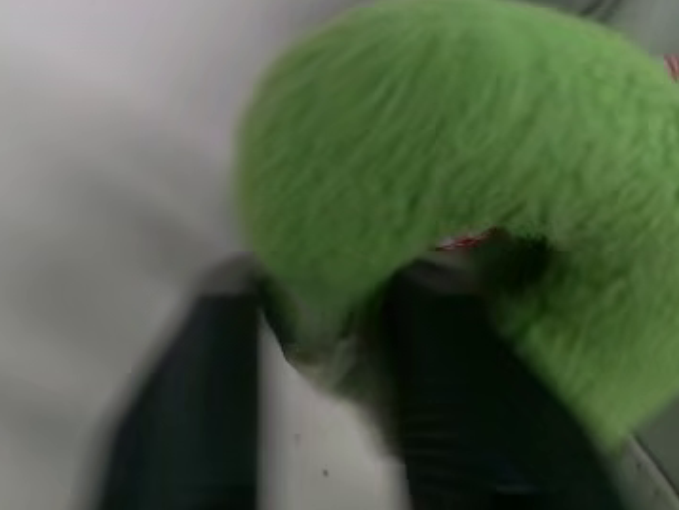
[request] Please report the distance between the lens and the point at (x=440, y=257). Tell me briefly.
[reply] 8.2 centimeters, roughly.
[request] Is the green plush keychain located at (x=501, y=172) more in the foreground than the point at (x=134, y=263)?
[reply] yes
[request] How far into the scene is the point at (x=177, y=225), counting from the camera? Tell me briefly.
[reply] The point at (x=177, y=225) sits about 20.4 centimeters away.
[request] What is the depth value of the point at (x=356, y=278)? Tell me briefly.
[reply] About 7.6 centimeters from the camera.
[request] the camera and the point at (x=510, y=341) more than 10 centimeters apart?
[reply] no
